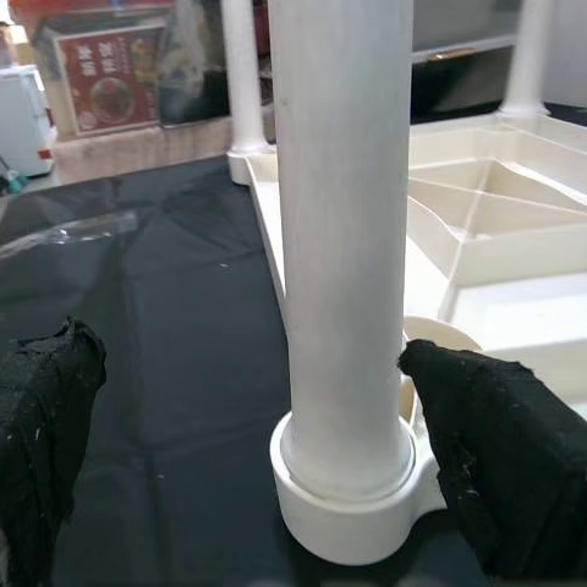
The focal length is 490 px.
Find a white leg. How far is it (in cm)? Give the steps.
Location: (242, 67)
Edges: (229, 91), (259, 90)
Span in the image = √((259 - 229)² + (91 - 90)²) = 30 px
Real span ≈ 3.7 cm
Distance = focal length × real span / span in the image = 490 × 3.7 / 30 = 60.4 cm
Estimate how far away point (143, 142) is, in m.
1.031
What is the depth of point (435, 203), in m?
0.411
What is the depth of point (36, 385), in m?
0.073
